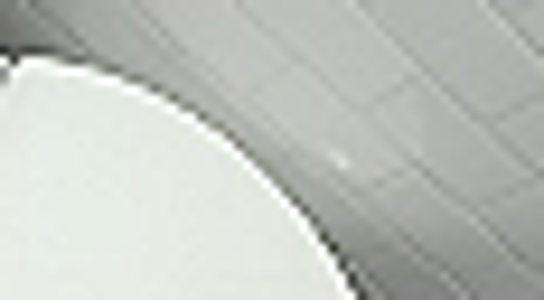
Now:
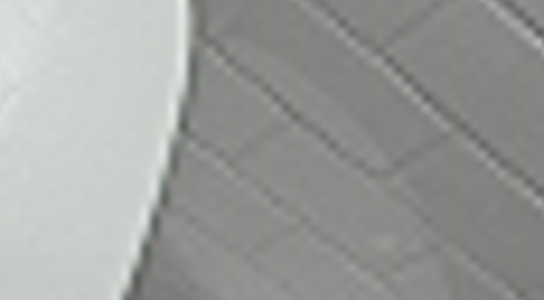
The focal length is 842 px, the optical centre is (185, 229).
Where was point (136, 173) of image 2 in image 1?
out of view
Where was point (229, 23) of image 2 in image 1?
out of view
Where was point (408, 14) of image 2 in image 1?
out of view
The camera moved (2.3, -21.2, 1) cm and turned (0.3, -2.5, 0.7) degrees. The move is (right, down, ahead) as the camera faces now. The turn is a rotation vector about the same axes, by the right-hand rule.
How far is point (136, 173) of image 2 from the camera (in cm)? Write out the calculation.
In image 1: out of view, so can't triangulate
Depth by eye ≈ 33.1 cm
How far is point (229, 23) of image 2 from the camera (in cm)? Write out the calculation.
In image 1: out of view, so can't triangulate
Depth by eye ≈ 51.4 cm
